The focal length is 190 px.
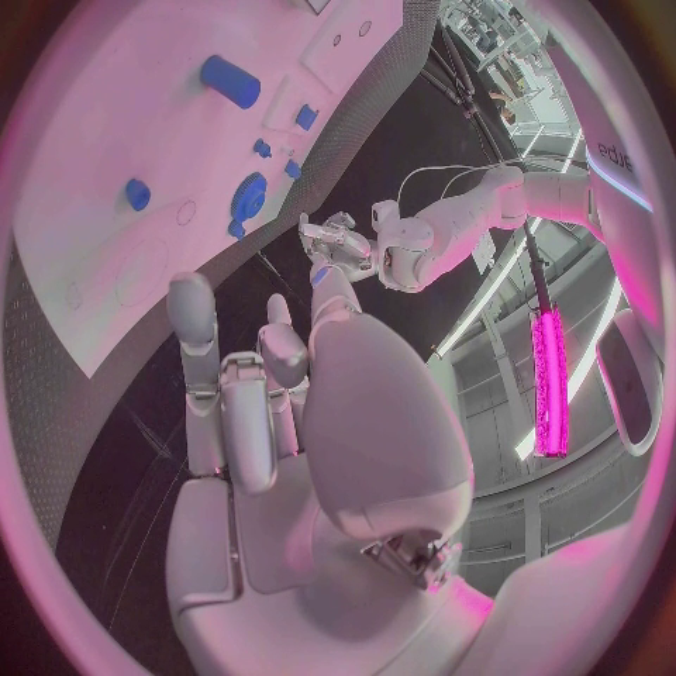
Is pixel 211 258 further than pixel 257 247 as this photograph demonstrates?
No

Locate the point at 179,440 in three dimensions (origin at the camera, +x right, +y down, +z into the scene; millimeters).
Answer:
(-569, 304, 529)

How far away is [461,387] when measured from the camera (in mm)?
2812

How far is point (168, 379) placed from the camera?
1.746 ft

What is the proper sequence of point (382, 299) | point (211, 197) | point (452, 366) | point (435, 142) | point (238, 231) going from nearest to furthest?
point (211, 197)
point (238, 231)
point (435, 142)
point (382, 299)
point (452, 366)

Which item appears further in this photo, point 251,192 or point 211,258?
point 211,258

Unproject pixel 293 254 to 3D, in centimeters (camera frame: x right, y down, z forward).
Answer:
(-21.7, -37.8, 101.2)

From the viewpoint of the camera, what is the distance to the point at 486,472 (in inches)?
76.46

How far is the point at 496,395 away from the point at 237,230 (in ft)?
11.299

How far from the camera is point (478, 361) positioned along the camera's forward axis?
8.874 ft

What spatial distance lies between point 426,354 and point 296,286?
37.09 inches

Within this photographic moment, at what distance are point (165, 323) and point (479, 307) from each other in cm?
292.3

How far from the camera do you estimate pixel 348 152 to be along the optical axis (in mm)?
493

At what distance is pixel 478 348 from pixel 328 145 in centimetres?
359.1

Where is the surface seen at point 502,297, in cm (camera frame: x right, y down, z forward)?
(313.0, -59.6, 263.6)

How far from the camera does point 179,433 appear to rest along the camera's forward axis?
0.535 meters

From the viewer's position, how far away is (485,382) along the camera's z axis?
244.0 centimetres

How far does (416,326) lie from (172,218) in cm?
126.7

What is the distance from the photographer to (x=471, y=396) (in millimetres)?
2617

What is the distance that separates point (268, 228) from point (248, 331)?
1.872 ft

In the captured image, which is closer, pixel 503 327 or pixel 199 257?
pixel 199 257

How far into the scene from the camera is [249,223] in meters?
0.289

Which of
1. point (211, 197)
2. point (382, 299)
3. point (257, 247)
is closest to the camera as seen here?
point (211, 197)
